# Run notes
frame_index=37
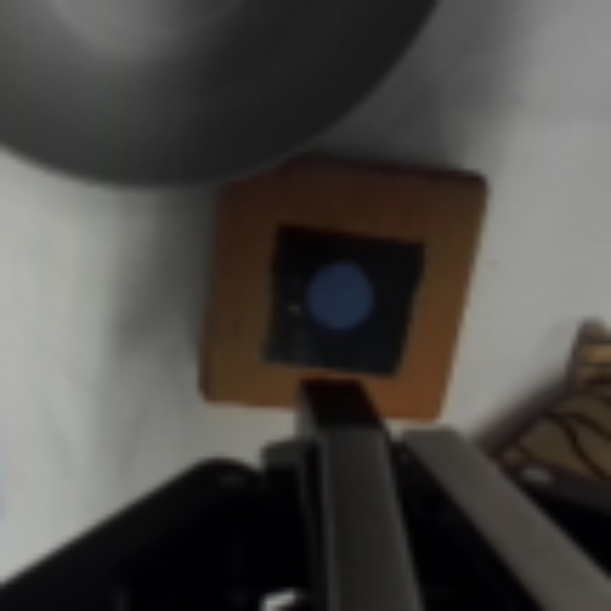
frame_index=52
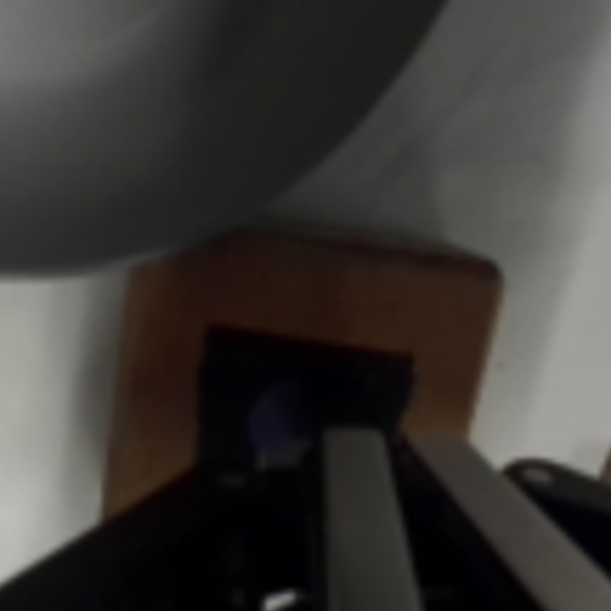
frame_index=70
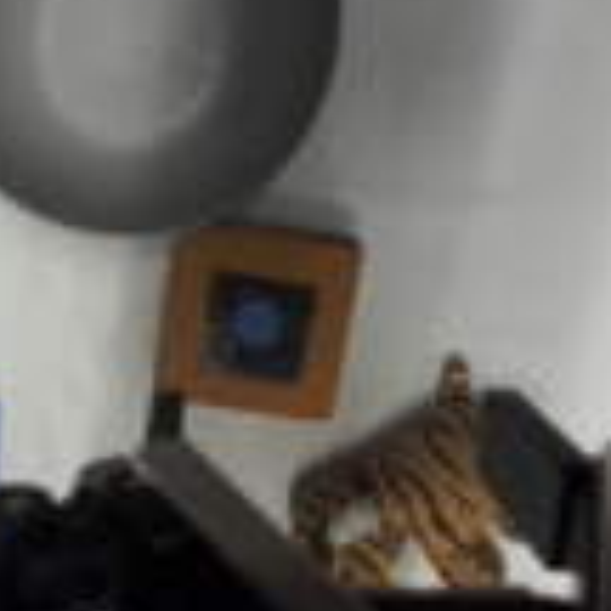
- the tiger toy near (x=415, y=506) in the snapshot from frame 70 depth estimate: 336 mm
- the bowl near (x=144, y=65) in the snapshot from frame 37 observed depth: 247 mm
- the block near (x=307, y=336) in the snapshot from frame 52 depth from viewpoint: 167 mm
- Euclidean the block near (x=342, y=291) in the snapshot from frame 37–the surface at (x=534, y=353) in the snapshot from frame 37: 103 mm
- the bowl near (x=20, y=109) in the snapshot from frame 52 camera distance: 171 mm
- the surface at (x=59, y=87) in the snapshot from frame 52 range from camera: 175 mm
